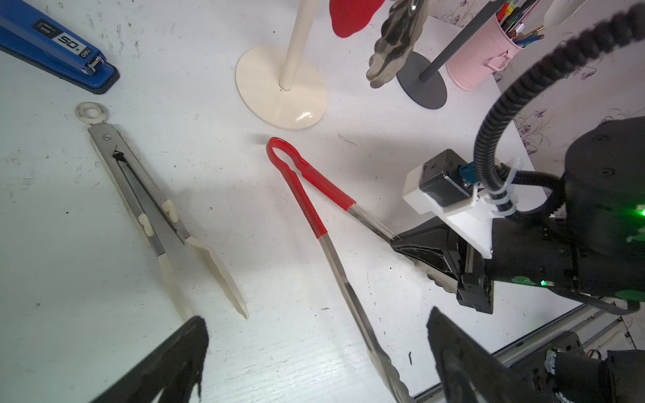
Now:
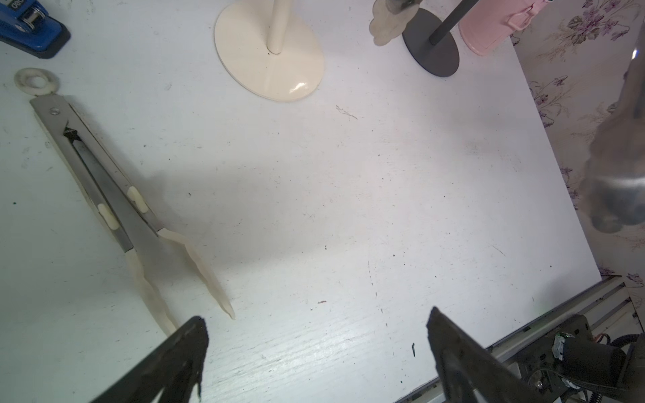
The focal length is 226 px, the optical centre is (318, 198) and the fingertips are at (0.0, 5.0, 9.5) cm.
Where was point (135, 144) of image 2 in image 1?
[167, 164]
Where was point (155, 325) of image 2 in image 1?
[179, 323]
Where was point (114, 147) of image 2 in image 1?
[150, 167]
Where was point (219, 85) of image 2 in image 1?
[238, 116]
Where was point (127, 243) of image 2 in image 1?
[160, 248]
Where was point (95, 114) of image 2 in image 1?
[136, 139]
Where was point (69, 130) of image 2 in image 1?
[116, 152]
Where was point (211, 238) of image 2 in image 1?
[228, 247]
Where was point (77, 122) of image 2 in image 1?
[123, 146]
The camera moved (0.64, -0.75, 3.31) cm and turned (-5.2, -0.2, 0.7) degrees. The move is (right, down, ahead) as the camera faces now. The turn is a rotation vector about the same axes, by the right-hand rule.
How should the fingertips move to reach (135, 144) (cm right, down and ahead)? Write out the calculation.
Same point in image 1: (167, 164)
Lens distortion: small
Corrected for the turn = (167, 164) rotated by (5.2, 0.2, -0.7) degrees = (165, 145)
Shift in x = 165 - 135 = 30 px
Pixels from centre = 165 - 318 = -153 px
Depth = (focal length × move right - pixels from centre × move ahead) / shift = (226 × 0.64 - (-153) × 3.31) / 30 = (144.64 - (-506.43)) / 30 = 651.07 / 30 = 21.7 cm
Right of the camera ≈ -17.6 cm
Down from the camera ≈ -4.9 cm
Offset = (right, down, depth) - fingertips = (-17.6, -4.9, 21.7) - (0.0, 5.0, 9.5) = (-17.6, -9.9, 12.2) cm
Between the fingers? no
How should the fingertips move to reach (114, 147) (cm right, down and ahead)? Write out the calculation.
Same point in image 1: (150, 167)
Lens distortion: small
Corrected for the turn = (150, 167) rotated by (5.2, 0.2, -0.7) degrees = (148, 148)
Shift in x = 148 - 114 = 34 px
Pixels from centre = 148 - 318 = -170 px
Depth = (focal length × move right - pixels from centre × move ahead) / shift = (226 × 0.64 - (-170) × 3.31) / 34 = (144.64 - (-562.7)) / 34 = 707.34 / 34 = 20.8 cm
Right of the camera ≈ -18.8 cm
Down from the camera ≈ -4.4 cm
Offset = (right, down, depth) - fingertips = (-18.8, -4.4, 20.8) - (0.0, 5.0, 9.5) = (-18.8, -9.4, 11.3) cm
Between the fingers? no
